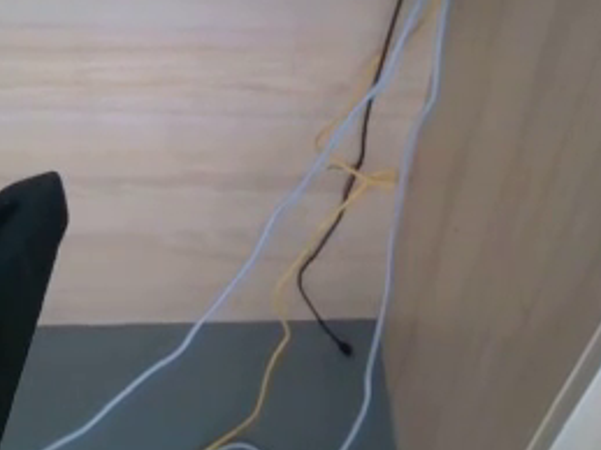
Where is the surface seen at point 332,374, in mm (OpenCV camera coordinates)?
(47, 217, 1108)

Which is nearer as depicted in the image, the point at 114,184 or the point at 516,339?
the point at 516,339

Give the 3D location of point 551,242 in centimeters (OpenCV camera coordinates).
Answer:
(18.2, 1.4, 56.2)

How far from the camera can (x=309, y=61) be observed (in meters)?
0.850

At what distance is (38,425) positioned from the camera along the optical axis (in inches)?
41.34

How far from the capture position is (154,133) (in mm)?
912

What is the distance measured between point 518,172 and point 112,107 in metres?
0.476

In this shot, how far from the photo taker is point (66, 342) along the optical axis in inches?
44.40

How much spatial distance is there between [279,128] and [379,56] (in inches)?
5.73

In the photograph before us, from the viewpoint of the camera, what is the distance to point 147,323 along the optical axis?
3.787ft

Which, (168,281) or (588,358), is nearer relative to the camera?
(588,358)

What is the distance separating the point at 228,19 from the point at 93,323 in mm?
544

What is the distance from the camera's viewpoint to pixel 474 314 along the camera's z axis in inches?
28.70

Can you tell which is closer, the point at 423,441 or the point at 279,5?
the point at 279,5

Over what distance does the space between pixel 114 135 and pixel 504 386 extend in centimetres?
52.4

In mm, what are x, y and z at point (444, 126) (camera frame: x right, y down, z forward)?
(152, -101, 819)

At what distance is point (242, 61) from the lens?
848 mm

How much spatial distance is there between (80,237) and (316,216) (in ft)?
1.031

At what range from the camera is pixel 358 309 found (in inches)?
45.31

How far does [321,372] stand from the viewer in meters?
1.107

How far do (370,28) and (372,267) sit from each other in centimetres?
37.7

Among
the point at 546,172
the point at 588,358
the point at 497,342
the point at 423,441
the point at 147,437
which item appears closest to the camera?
the point at 588,358

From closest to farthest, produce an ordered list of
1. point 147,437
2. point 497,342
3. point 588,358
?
point 588,358, point 497,342, point 147,437
